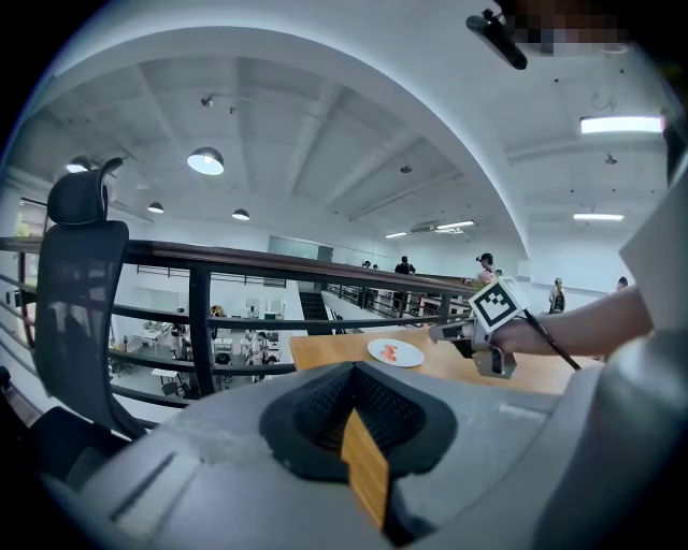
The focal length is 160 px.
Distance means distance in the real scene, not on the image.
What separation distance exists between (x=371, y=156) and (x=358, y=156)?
0.959 feet

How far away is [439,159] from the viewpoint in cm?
248.7

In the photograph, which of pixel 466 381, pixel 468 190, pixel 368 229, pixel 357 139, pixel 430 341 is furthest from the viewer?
pixel 368 229

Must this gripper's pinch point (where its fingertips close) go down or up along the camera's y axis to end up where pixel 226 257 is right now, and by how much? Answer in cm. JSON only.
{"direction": "up", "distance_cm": 11.4}

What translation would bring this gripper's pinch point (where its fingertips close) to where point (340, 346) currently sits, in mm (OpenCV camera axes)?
(-25, 133, 308)

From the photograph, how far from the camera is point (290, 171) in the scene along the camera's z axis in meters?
3.816

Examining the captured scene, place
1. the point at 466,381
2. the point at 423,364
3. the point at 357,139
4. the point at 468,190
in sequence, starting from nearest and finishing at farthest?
the point at 466,381, the point at 423,364, the point at 357,139, the point at 468,190

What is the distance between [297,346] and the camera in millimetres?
379

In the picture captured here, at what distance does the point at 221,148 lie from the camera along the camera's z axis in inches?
103.04

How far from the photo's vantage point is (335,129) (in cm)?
241.3

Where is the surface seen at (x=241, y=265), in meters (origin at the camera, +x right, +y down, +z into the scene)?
(-0.312, -0.036, 0.428)

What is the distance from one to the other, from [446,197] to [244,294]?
6.752m

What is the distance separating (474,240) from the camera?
174.07 inches

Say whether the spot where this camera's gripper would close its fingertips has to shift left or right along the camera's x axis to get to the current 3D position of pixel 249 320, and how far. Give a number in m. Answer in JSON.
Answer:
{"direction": "left", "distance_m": 0.324}

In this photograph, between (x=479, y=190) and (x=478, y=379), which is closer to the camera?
(x=478, y=379)

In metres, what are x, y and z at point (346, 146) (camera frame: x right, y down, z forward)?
(0.002, -2.769, 2.841)

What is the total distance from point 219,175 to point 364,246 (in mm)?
5663

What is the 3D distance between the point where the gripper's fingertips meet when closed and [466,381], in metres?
0.357

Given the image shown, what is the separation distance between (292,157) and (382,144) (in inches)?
84.46

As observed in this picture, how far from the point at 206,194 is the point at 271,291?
4.090 m

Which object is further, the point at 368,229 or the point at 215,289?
the point at 368,229

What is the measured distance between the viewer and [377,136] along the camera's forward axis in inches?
94.50

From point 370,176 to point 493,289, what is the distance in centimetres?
430.8

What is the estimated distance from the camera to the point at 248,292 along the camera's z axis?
16.374 ft

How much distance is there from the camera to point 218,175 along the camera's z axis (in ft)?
11.945

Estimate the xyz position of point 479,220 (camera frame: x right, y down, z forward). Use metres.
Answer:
(4.103, -1.766, 3.980)

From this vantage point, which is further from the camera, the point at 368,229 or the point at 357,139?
the point at 368,229
